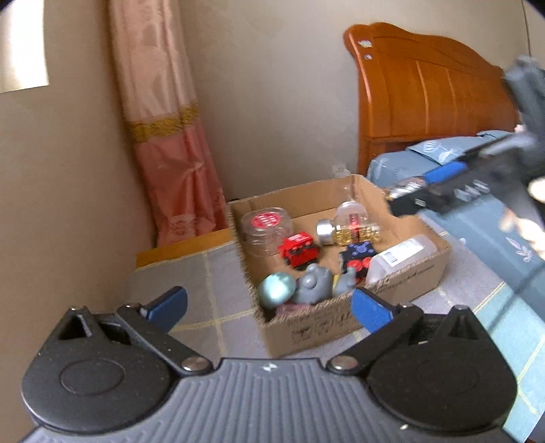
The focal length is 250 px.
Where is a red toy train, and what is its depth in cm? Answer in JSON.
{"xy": [300, 252], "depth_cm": 33.8}
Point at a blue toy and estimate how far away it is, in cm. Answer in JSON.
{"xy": [358, 259], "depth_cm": 31.6}
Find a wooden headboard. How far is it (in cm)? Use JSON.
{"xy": [433, 109], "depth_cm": 98.2}
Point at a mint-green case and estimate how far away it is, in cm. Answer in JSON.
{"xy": [276, 290], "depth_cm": 27.7}
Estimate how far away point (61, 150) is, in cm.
29.4
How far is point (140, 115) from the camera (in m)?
0.574
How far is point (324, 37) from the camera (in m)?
0.864
